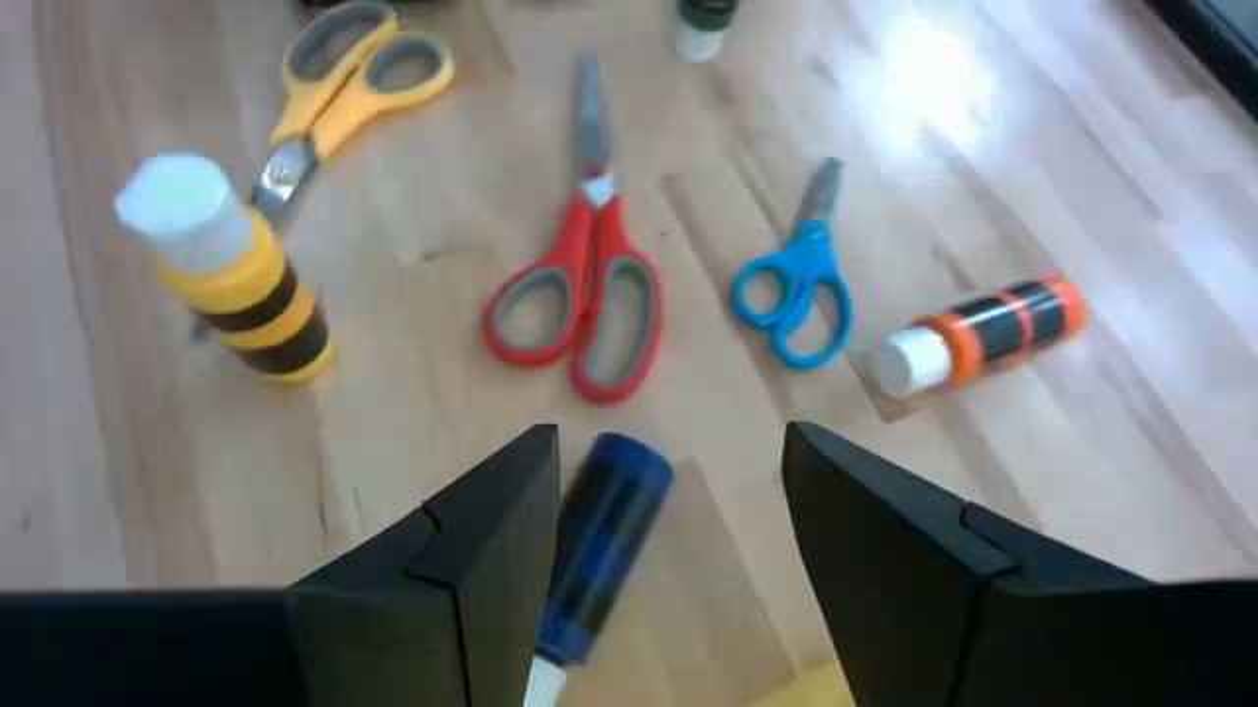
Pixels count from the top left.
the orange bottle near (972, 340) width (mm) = 31
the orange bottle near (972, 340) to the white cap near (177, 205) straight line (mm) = 288
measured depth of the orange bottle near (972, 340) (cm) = 27.2
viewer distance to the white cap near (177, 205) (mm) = 167
